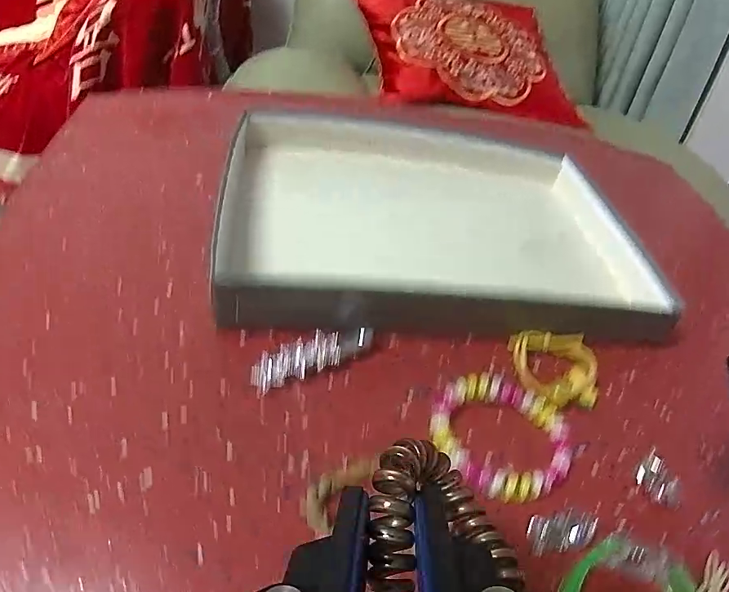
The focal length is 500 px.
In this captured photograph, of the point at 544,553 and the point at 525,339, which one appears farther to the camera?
the point at 525,339

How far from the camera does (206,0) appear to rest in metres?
0.749

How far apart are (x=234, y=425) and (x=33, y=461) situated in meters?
0.097

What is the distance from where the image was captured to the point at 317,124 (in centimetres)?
39.5

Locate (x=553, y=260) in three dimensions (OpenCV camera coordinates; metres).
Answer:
(0.137, -0.029, 0.350)

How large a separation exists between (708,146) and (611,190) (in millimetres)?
963

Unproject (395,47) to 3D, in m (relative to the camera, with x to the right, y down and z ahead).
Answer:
(0.052, -0.472, 0.870)

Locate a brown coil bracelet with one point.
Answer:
(395,517)

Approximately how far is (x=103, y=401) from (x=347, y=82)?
74.2 cm

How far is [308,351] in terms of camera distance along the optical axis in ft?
0.792

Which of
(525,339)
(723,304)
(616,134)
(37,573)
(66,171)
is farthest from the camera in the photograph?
(616,134)

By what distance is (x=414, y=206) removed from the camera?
0.367 metres

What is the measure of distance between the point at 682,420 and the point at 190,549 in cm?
28.3

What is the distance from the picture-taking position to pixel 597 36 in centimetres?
116.8

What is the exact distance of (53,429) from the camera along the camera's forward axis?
0.632ft

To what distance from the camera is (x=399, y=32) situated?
88.1cm

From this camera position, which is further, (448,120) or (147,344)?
(448,120)

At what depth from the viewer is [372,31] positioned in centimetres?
92.9
